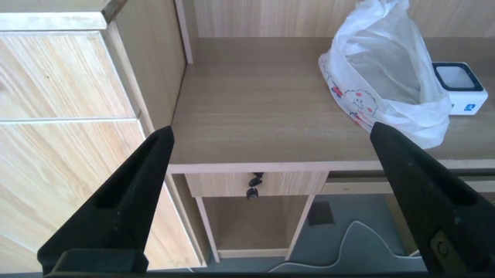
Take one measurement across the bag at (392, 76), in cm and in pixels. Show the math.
True size ≈ 21.7 cm
Endpoints: (336, 101), (431, 59)
Size in pixels = √((431 − 336)² + (101 − 59)²) = 104 px
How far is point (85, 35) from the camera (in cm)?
28.0
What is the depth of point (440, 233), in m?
0.081
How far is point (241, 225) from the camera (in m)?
0.960
